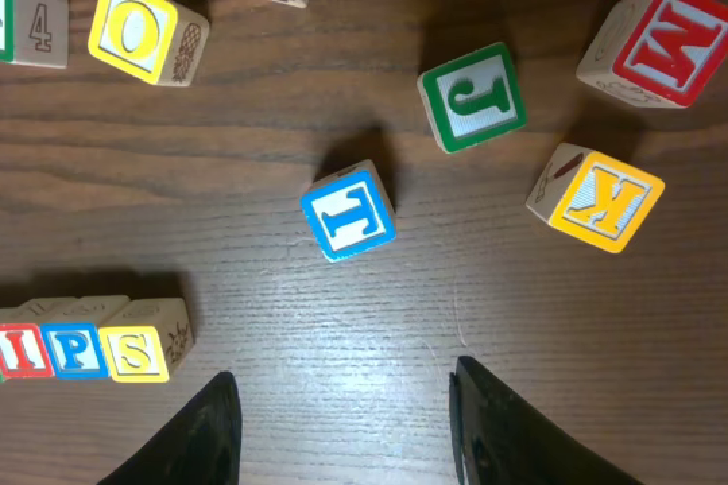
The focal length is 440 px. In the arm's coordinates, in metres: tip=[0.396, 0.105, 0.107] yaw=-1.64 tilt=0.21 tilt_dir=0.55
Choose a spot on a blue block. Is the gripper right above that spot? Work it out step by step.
Blue block: pixel (344, 206)
Going straight down, the gripper lands at: (364, 252)
Gap right in the picture ≈ -0.006 m
Gap up in the picture ≈ 0.028 m
Picture right, in the arm's axes = (cos(yaw), sin(yaw)) = (cos(-1.64), sin(-1.64)) = (-0.069, -0.998)
Picture up, in the arm's axes = (-sin(yaw), cos(yaw)) = (0.998, -0.069)
Move = gap right × picture right + gap up × picture up = -0.006 × (-0.069, -0.998) + 0.028 × (0.998, -0.069) = (0.028, 0.004) m
New position = tip + move = (0.396, 0.105) + (0.028, 0.004) = (0.424, 0.109) m
Length of the move = √(0.028² + 0.004²) = 0.028 m
Lined up (within 0.02 m)? 0.028 ≥ 0.02, so no
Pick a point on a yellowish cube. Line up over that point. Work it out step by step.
Yellowish cube: pixel (593, 197)
Going straight down, the gripper lands at: (364, 252)
Gap right in the picture ≈ 0.085 m
Gap up in the picture ≈ 0.034 m
Picture right, in the arm's axes = (cos(yaw), sin(yaw)) = (cos(-1.64), sin(-1.64)) = (-0.069, -0.998)
Picture up, in the arm's axes = (-sin(yaw), cos(yaw)) = (0.998, -0.069)
Move = gap right × picture right + gap up × picture up = 0.085 × (-0.069, -0.998) + 0.034 × (0.998, -0.069) = (0.028, -0.087) m
New position = tip + move = (0.396, 0.105) + (0.028, -0.087) = (0.424, 0.018) m
Length of the move = √(0.028² + (-0.087)²) = 0.091 m
Lined up already (within 0.02 m)? 0.091 ≥ 0.02, so no
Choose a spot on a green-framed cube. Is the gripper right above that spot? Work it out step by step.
Green-framed cube: pixel (469, 88)
Going straight down, the gripper lands at: (364, 252)
Gap right in the picture ≈ 0.037 m
Gap up in the picture ≈ 0.071 m
Picture right, in the arm's axes = (cos(yaw), sin(yaw)) = (cos(-1.64), sin(-1.64)) = (-0.069, -0.998)
Picture up, in the arm's axes = (-sin(yaw), cos(yaw)) = (0.998, -0.069)
Move = gap right × picture right + gap up × picture up = 0.037 × (-0.069, -0.998) + 0.071 × (0.998, -0.069) = (0.068, -0.042) m
New position = tip + move = (0.396, 0.105) + (0.068, -0.042) = (0.464, 0.063) m
Length of the move = √(0.068² + (-0.042)²) = 0.080 m
Lined up (within 0.02 m)? 0.080 ≥ 0.02, so no
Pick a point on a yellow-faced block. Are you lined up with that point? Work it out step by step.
Yellow-faced block: pixel (131, 342)
Going straight down, the gripper lands at: (364, 252)
Gap right in the picture ≈ -0.104 m
Gap up in the picture ≈ -0.040 m
Picture right, in the arm's axes = (cos(yaw), sin(yaw)) = (cos(-1.64), sin(-1.64)) = (-0.069, -0.998)
Picture up, in the arm's axes = (-sin(yaw), cos(yaw)) = (0.998, -0.069)
Move = gap right × picture right + gap up × picture up = -0.104 × (-0.069, -0.998) + (-0.040) × (0.998, -0.069) = (-0.033, 0.107) m
New position = tip + move = (0.396, 0.105) + (-0.033, 0.107) = (0.363, 0.212) m
Length of the move = √((-0.033)² + 0.107²) = 0.112 m
Lined up (within 0.02 m)? 0.112 ≥ 0.02, so no
